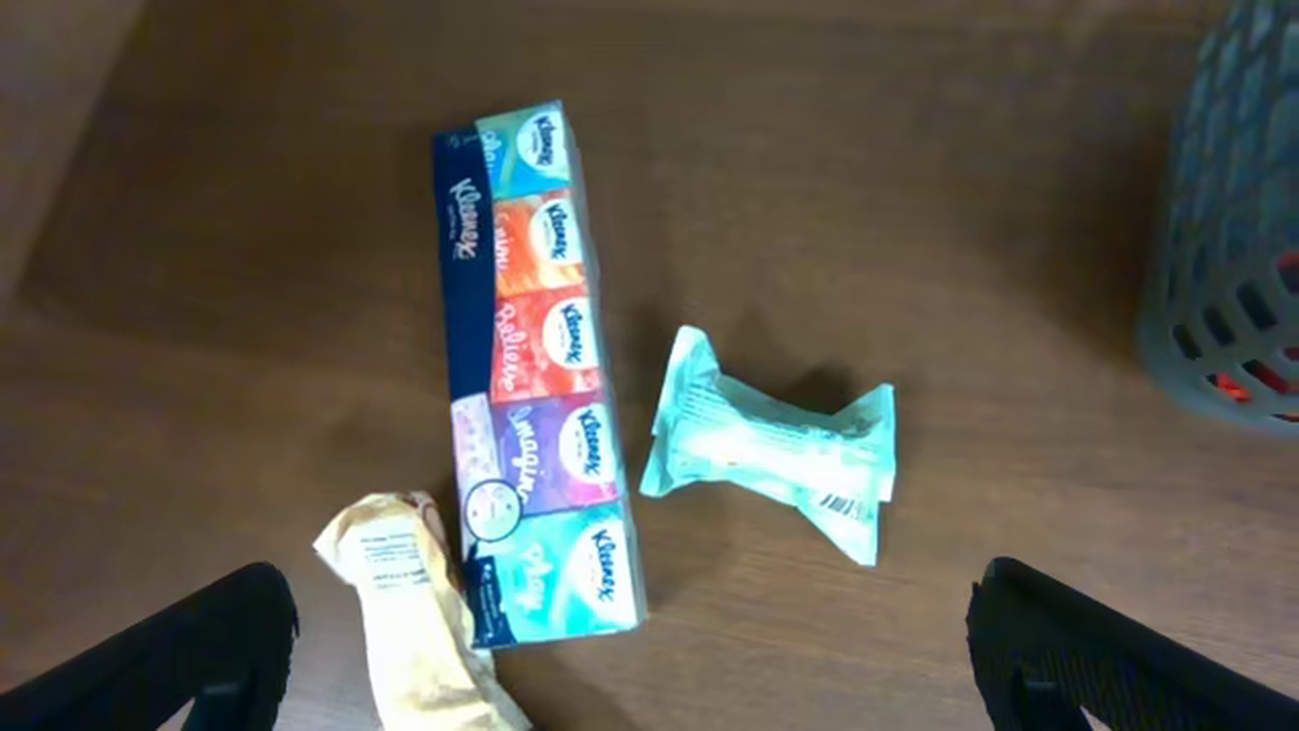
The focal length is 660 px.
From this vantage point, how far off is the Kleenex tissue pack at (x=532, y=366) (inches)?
Around 12.3 inches.
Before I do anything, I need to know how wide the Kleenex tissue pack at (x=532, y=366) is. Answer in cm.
Around 7.3 centimeters.
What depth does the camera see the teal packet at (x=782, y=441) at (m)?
Around 0.293 meters.
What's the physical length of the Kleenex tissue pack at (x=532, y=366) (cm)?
Around 26.3 centimeters.
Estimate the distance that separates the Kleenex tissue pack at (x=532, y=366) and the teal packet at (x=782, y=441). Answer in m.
Around 0.120 meters.
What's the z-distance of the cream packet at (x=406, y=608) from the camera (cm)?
Around 27.8 centimeters.
